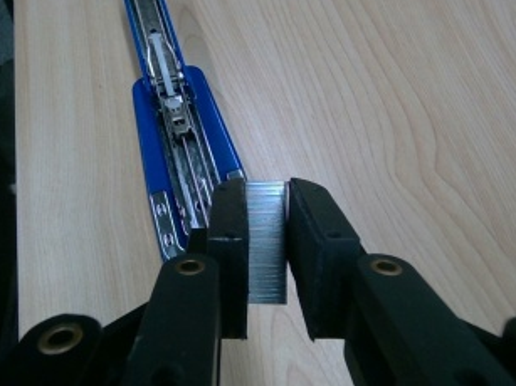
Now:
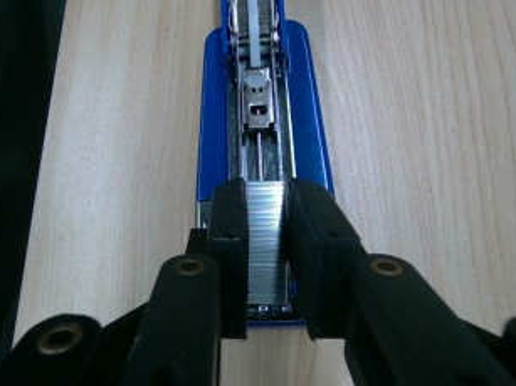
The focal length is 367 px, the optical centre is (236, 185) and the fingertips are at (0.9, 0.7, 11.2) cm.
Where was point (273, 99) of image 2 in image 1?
[187, 114]
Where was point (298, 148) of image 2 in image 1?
[212, 143]
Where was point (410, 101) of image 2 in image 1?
[281, 104]
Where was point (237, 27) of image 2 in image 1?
[154, 73]
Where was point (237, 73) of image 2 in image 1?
[160, 103]
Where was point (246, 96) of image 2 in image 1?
[169, 115]
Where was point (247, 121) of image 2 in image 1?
[173, 130]
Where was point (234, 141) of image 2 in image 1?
[167, 147]
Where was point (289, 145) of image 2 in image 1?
[205, 142]
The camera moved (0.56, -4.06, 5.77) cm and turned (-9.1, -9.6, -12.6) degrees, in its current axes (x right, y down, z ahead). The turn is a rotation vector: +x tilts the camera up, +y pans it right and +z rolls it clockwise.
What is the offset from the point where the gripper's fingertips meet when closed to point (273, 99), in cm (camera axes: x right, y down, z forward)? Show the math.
Same point in image 1: (187, 114)
Lens distortion: small
Corrected for the turn = (187, 114) rotated by (9.1, 9.6, 12.6) degrees = (272, 49)
Parallax in y = 49 - 99 = -50 px
Pixels from centre = 49 - 185 = -136 px
Depth = (focal length · move down - pixels from centre · move ahead) / parallax = (367 · (-4.06) - (-136) · 5.77) / (-50) = (-1490.02 - (-784.72)) / (-50) = -705.3 / (-50) = 14.1 cm
Right of the camera = (x - centre x) · depth / focal length = (273 - 236) · 14.1 / 367 = 1.4 cm
Down from the camera = (y - centre y) · depth / focal length = (99 - 185) · 14.1 / 367 = -3.3 cm
From the fingertips = (right, down, depth) - fingertips = (1.4, -3.3, 14.1) - (0.9, 0.7, 11.2) = (0.5, -4.0, 2.9) cm
Is that point where the fingertips would close? no
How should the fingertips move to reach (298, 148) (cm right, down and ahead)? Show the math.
Same point in image 1: (212, 143)
Lens distortion: small
Corrected for the turn = (212, 143) rotated by (9.1, 9.6, 12.6) degrees = (290, 85)
Parallax in y = 85 - 148 = -63 px
Pixels from centre = 85 - 185 = -100 px
Depth = (focal length · move down - pixels from centre · move ahead) / parallax = (367 · (-4.06) - (-100) · 5.77) / (-63) = (-1490.02 - (-577)) / (-63) = -913.02 / (-63) = 14.5 cm
Right of the camera = (x - centre x) · depth / focal length = (298 - 236) · 14.5 / 367 = 2.4 cm
Down from the camera = (y - centre y) · depth / focal length = (148 - 185) · 14.5 / 367 = -1.5 cm
From the fingertips = (right, down, depth) - fingertips = (2.4, -1.5, 14.5) - (0.9, 0.7, 11.2) = (1.5, -2.2, 3.3) cm
Is that point where the fingertips would close? no
